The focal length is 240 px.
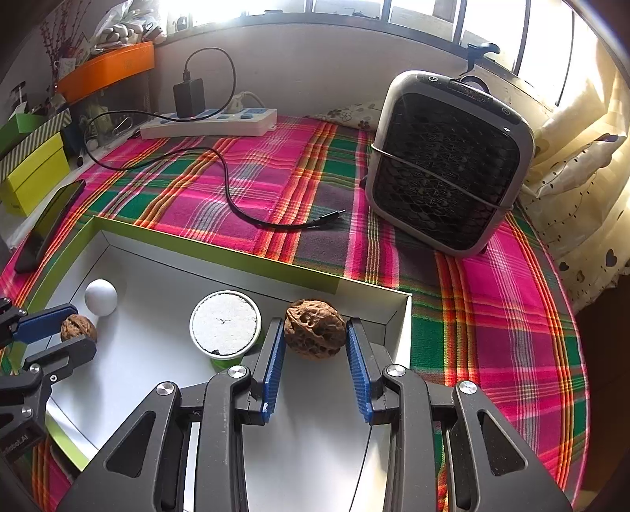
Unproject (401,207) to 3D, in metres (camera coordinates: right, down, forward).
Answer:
(0.068, -0.044, 0.177)

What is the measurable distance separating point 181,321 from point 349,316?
10.2 centimetres

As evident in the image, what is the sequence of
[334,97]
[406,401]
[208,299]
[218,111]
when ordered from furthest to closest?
1. [334,97]
2. [218,111]
3. [208,299]
4. [406,401]

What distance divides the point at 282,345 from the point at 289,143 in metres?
0.279

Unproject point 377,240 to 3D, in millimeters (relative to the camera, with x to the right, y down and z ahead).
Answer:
(51, -19, 188)

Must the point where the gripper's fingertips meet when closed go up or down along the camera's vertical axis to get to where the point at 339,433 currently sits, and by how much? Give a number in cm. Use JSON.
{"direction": "down", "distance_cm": 4.8}

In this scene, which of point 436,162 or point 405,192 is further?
point 405,192

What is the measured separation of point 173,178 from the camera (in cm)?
22.8

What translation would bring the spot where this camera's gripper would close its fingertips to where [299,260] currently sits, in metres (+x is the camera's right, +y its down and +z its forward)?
(-0.011, -0.039, 0.038)

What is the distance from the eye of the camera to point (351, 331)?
105 millimetres

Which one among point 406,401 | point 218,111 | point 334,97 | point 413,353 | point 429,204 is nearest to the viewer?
point 406,401

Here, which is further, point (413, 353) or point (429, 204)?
point (429, 204)

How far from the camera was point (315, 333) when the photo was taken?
0.340 ft

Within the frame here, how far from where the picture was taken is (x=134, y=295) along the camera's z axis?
13.5 centimetres

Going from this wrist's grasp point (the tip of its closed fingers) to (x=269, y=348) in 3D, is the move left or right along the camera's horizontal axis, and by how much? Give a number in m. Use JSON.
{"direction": "left", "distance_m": 0.019}

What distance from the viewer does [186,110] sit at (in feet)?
0.986

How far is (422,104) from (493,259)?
0.536ft

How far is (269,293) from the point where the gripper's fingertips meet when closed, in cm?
3.5

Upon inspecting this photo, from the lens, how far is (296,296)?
137 mm

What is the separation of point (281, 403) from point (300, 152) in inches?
10.67

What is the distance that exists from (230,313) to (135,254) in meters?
0.120

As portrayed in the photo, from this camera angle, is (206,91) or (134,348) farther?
(206,91)

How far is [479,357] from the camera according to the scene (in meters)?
0.129

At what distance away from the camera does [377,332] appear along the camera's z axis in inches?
5.33

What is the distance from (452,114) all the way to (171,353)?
0.735 ft

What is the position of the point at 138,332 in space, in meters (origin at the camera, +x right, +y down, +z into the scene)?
(-0.111, 0.043, 0.120)

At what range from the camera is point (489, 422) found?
0.048 m
